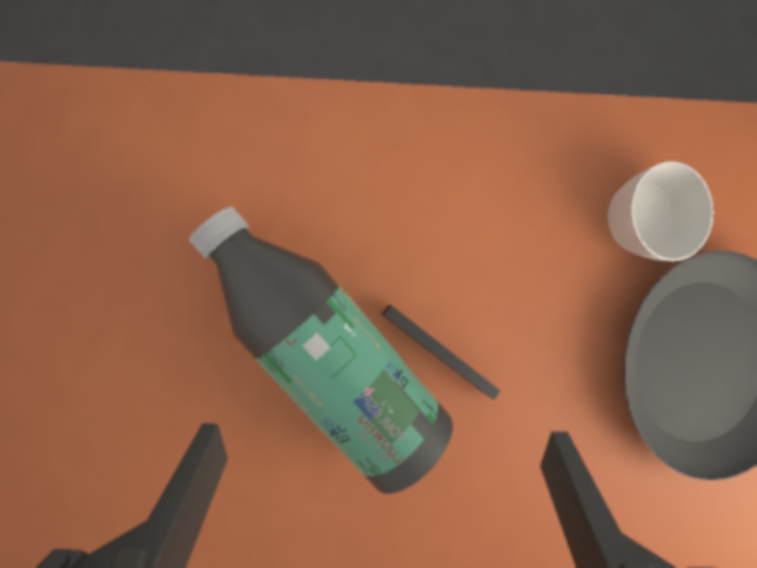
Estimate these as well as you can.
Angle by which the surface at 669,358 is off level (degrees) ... 0°
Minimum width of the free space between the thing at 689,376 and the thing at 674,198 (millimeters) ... 7 mm
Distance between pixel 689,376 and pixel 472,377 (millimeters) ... 197 mm
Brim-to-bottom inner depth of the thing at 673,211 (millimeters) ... 26 mm
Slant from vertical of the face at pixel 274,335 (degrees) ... 67°
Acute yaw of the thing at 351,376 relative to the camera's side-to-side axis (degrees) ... 49°
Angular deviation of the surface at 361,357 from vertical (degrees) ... 64°
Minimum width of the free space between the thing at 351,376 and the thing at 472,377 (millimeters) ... 16 mm
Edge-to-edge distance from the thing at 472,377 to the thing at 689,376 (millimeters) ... 97 mm
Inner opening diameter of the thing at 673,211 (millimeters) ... 70 mm
